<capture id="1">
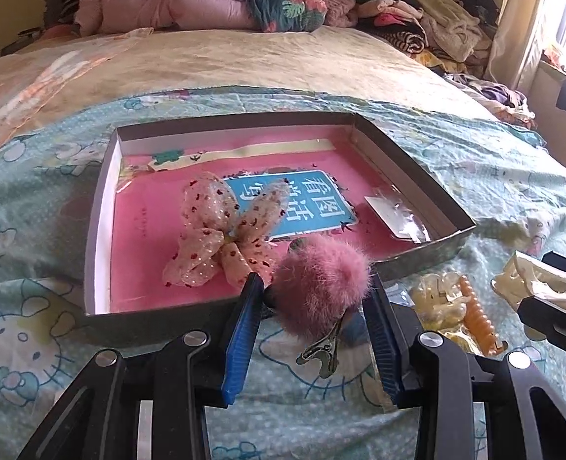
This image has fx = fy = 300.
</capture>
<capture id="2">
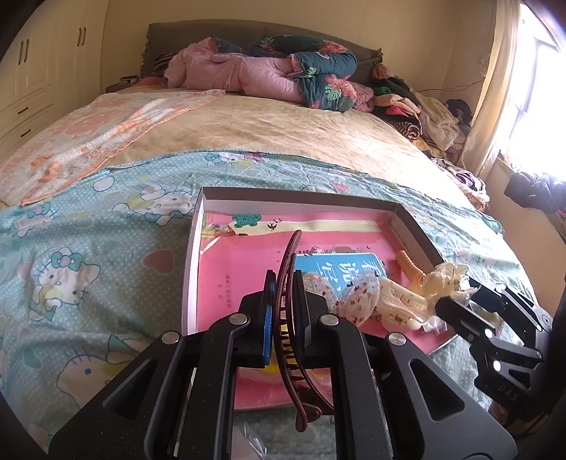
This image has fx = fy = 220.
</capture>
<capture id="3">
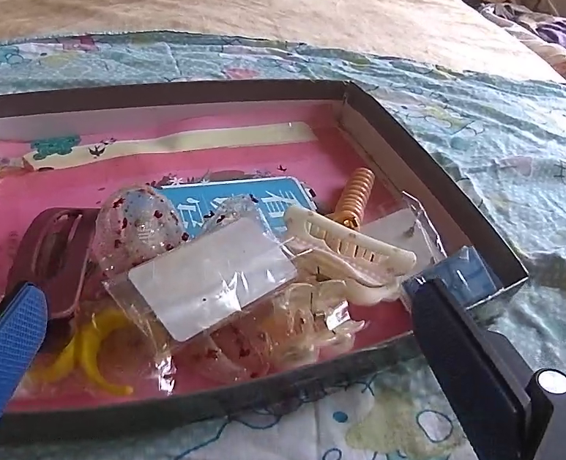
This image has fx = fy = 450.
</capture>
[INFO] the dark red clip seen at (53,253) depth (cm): 17.6
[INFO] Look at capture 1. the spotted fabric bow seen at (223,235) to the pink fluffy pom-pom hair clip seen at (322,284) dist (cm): 12.6
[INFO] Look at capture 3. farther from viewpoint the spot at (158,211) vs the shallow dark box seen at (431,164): shallow dark box seen at (431,164)
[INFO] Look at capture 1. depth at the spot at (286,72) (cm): 57.4
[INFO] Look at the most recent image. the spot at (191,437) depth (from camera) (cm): 16.7
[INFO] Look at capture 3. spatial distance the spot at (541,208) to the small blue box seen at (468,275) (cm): 17.6
